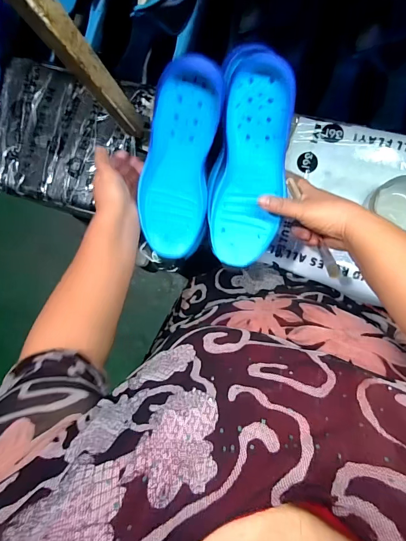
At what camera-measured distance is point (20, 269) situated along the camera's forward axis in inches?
79.10

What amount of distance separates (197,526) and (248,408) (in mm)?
74

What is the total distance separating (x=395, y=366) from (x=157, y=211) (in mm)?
340

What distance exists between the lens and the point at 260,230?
452 millimetres

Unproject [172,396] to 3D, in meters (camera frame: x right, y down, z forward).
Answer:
(-0.021, 0.087, 0.234)

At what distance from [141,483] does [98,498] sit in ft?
0.075

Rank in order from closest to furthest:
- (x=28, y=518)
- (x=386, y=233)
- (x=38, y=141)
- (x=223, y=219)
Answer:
1. (x=28, y=518)
2. (x=386, y=233)
3. (x=223, y=219)
4. (x=38, y=141)

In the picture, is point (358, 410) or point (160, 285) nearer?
point (358, 410)

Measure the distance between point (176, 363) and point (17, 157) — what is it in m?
0.540

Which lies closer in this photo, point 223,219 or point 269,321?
point 269,321

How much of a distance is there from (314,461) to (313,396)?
0.150ft

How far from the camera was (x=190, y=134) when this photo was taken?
1.352 feet

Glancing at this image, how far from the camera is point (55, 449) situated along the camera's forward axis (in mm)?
214

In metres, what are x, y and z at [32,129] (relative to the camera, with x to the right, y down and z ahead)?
(-0.308, -0.255, 0.612)

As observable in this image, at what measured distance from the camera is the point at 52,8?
29.6 centimetres

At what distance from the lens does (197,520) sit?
184 millimetres

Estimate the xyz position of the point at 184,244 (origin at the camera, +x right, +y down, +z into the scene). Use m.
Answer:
(-0.027, -0.038, 0.485)

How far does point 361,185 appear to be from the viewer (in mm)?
531

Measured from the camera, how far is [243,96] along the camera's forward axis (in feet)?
1.286

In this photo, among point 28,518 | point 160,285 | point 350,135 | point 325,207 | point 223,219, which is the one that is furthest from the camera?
point 160,285

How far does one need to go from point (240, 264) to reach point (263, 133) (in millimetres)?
166

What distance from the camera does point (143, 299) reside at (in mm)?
1319

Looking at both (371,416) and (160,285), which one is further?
(160,285)
